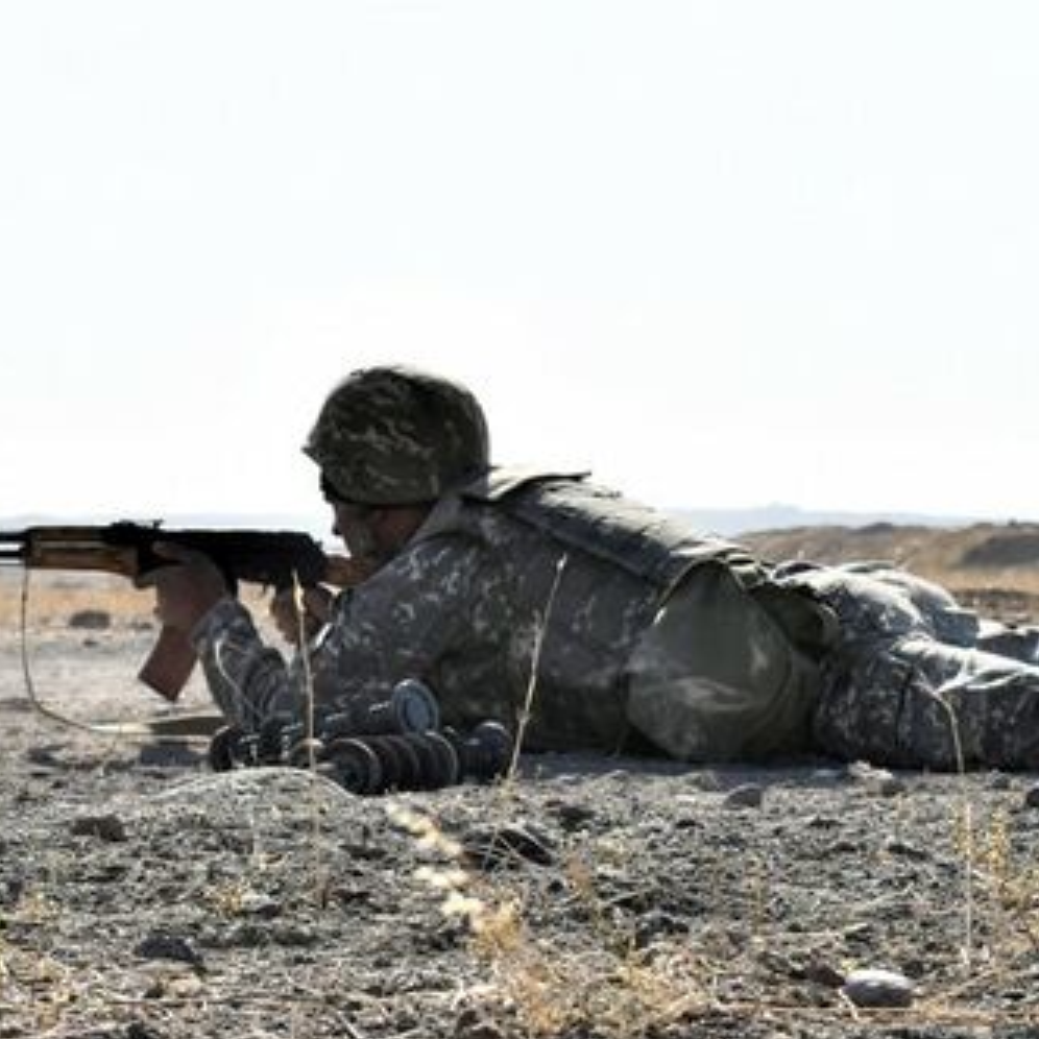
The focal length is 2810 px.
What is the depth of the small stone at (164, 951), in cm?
487.9
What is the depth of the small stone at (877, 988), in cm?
445.7
